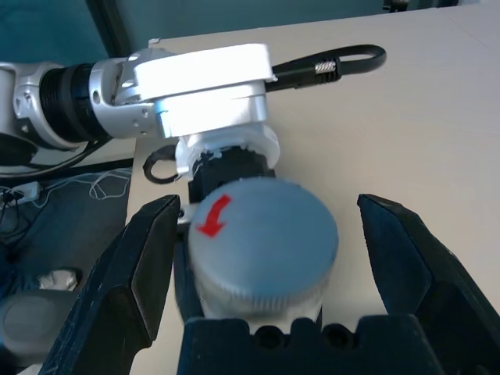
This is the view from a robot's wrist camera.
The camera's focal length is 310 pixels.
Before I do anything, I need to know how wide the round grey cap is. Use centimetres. Roughly 5 cm.
